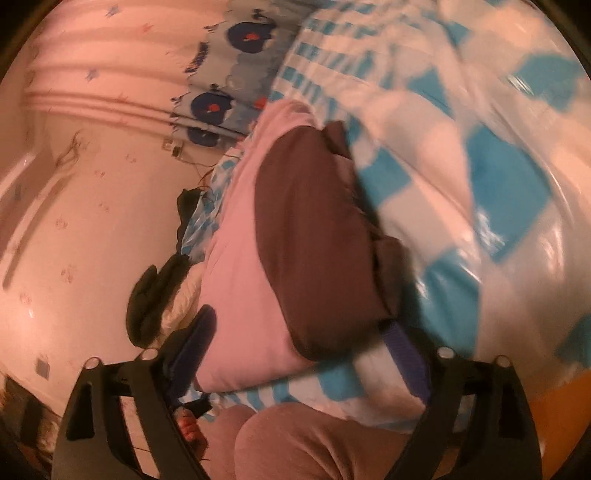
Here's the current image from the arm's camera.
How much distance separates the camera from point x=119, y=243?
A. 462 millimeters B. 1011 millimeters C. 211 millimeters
B. 1011 millimeters
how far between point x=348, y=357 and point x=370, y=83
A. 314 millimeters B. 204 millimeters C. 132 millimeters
A. 314 millimeters
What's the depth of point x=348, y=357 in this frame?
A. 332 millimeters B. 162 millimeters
B. 162 millimeters
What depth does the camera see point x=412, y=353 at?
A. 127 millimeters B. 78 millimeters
B. 78 millimeters
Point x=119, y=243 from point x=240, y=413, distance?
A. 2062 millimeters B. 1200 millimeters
B. 1200 millimeters
